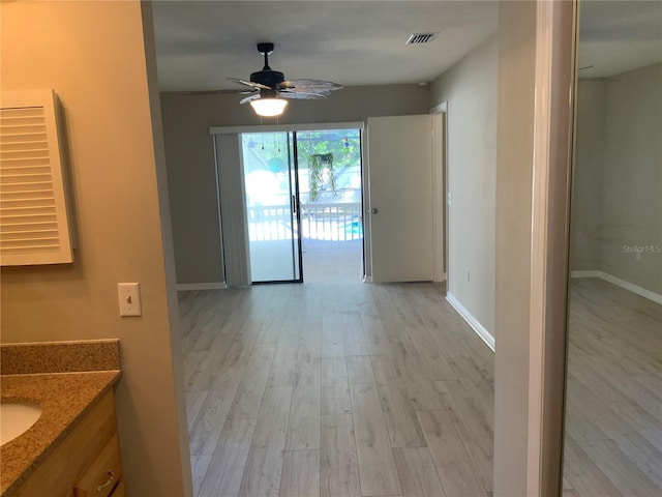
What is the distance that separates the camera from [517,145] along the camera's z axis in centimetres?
161

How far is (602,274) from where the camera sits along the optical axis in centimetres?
153

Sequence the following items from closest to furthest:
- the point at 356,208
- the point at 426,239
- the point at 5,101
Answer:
the point at 5,101, the point at 426,239, the point at 356,208

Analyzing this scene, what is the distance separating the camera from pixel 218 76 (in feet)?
15.8

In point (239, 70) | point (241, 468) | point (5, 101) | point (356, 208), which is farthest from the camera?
point (356, 208)

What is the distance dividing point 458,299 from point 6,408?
13.7 ft

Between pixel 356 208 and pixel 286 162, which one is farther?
pixel 356 208

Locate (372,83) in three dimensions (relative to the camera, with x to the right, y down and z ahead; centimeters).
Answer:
(49, -195, 564)

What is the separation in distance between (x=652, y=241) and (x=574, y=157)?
0.32 m

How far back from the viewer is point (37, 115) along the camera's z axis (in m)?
1.39

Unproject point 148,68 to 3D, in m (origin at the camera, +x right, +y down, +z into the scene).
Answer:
(-0.55, -0.54, 1.43)

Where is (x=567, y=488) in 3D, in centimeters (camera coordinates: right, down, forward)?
(79, 80, 159)

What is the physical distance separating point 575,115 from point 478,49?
2.88 m

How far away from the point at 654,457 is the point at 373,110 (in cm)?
496

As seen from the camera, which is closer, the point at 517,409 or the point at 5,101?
the point at 5,101

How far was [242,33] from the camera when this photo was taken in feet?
10.8

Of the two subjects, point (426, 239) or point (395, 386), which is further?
point (426, 239)

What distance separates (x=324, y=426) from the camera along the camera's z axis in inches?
110

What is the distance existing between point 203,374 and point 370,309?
2.02 m

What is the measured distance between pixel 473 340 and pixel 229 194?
3.50 m

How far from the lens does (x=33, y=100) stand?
138cm

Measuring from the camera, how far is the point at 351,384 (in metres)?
3.30

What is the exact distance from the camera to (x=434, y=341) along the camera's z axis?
4.07 meters
